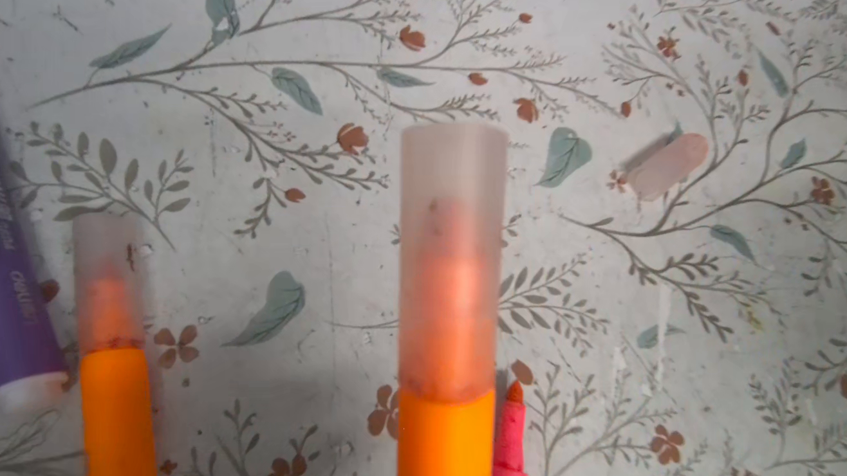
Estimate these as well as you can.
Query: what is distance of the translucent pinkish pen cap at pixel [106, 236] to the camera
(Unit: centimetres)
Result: 12.2 centimetres from the camera.
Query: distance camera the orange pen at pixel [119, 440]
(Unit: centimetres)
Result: It's roughly 10.9 centimetres from the lens.
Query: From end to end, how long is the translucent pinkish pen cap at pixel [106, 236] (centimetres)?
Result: It comes to about 3.8 centimetres.
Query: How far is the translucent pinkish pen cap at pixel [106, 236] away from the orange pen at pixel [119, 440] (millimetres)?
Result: Roughly 53 millimetres.
